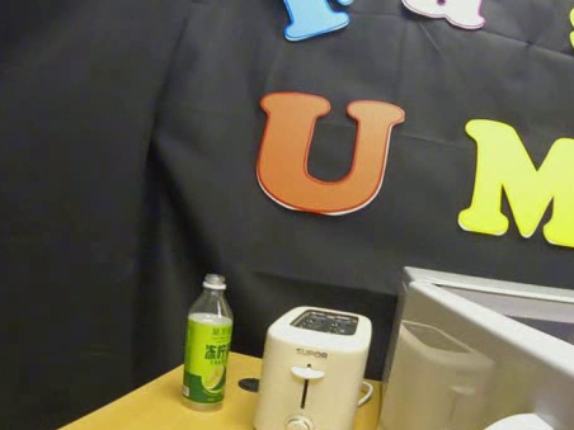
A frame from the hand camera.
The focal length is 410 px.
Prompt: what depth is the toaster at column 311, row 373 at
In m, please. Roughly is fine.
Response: 0.42

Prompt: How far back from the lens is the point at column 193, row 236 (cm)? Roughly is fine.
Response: 89

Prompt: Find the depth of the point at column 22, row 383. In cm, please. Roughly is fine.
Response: 63

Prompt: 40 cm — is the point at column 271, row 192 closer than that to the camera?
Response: no

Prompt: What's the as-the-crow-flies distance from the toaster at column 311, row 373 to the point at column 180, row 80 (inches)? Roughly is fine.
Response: 32

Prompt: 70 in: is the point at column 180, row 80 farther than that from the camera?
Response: no

